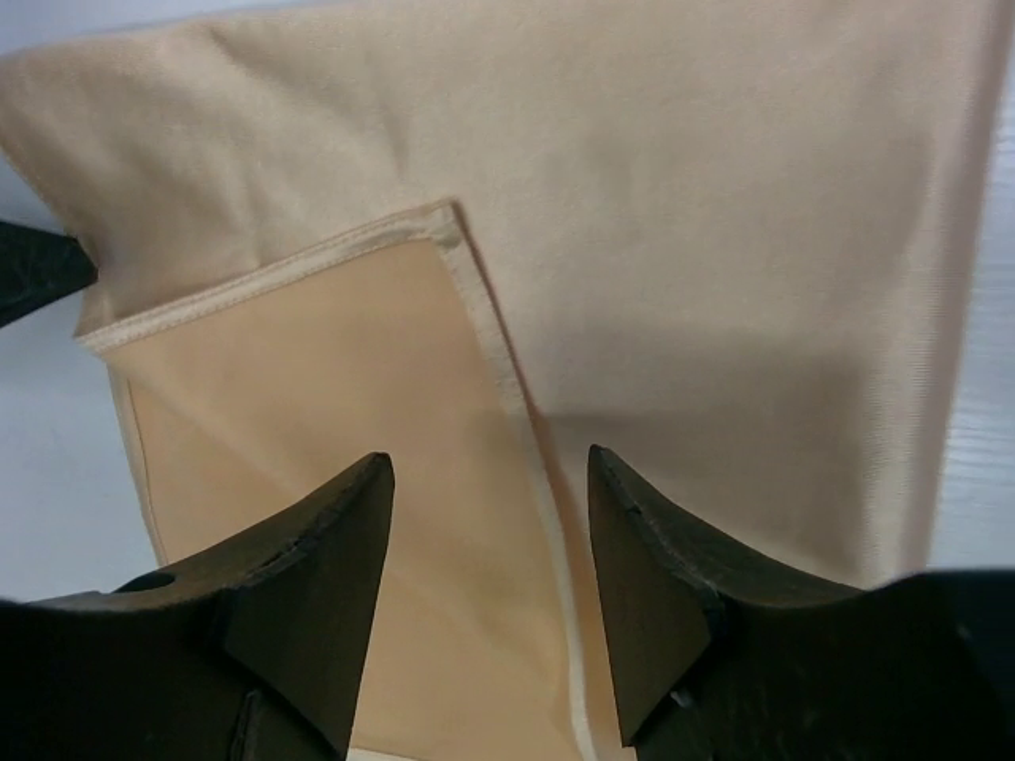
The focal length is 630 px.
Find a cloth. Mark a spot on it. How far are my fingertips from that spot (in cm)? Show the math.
Where the fingertips would meet: at (488, 466), depth ≈ 14.9 cm
Cloth: at (717, 198), depth ≈ 15.2 cm
Forward = object depth − fingertip depth = 15.2 − 14.9 = 0.3 cm
Right of the fingertips ≈ 5.5 cm
Down from the fingertips ≈ -6.4 cm
Total distance = √(forward² + right² + down²) = √(0.3² + 5.5² + (-6.4)²) = 8.4 cm
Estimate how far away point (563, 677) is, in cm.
20.3
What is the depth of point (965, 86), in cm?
13.3
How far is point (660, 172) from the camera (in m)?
0.153
